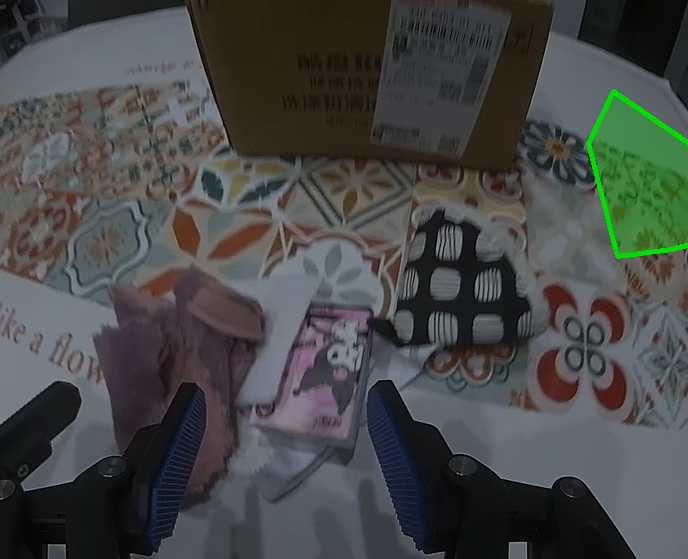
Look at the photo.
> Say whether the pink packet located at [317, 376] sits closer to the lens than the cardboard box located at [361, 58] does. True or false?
True.
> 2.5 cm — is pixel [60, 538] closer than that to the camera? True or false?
False.
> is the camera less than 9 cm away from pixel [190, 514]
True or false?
False.
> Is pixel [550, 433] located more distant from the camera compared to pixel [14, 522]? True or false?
True.
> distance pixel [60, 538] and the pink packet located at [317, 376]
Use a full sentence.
Taking depth into account, pixel [60, 538] and the pink packet located at [317, 376] are 13.8 cm apart.
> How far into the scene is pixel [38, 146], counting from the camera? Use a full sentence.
Pixel [38, 146] is at a depth of 35.1 cm.
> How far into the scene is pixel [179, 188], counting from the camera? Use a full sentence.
Along the camera's viewing axis, pixel [179, 188] is 29.5 cm out.
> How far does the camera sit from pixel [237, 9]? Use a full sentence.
The camera sees pixel [237, 9] at a depth of 19.2 cm.
